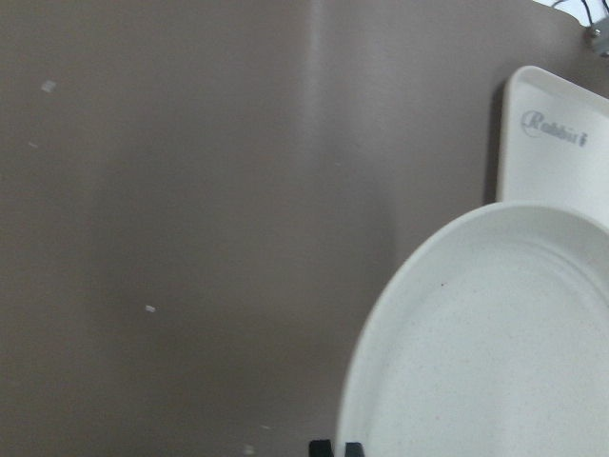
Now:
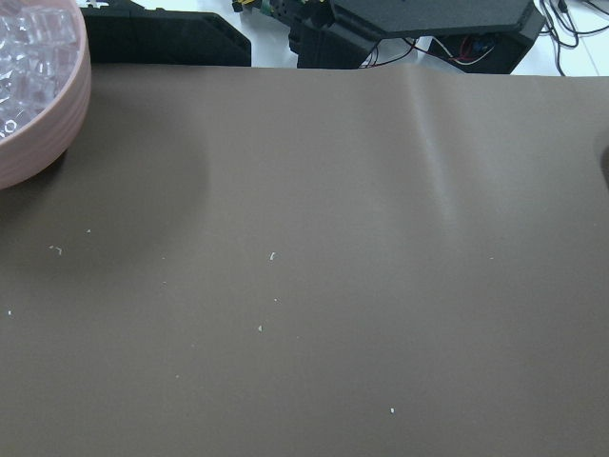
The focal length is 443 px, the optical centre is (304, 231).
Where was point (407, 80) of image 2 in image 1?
out of view
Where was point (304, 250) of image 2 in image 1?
[91, 87]
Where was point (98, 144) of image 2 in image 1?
out of view
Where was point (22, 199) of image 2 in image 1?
out of view
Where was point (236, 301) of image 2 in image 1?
out of view
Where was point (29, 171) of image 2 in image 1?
out of view
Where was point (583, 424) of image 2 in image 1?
hidden
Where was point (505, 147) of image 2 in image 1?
[395, 39]
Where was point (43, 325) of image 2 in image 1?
out of view
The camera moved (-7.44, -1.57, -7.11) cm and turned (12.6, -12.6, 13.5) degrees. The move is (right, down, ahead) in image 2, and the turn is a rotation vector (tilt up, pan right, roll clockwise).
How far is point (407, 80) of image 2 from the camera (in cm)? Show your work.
In image 1: out of view, so can't triangulate
Estimated depth ≈ 45.9 cm
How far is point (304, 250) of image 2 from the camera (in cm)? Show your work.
In image 1: (91, 87)
Lens distortion: small
Without the rotation = (91, 87) rotated by (-12.6, 12.6, -13.5) degrees = (192, 232)
Shift in x = 192 - 304 = -112 px
Pixels from centre = 192 - 304 = -112 px
Depth = (focal length · move right - pixels from centre · move ahead) / shift = (443 · (-7.44) - (-112) · (-7.11)) / (-112) = (-3295.92 - 796.32) / (-112) = -4092.24 / (-112) = 36.5 cm
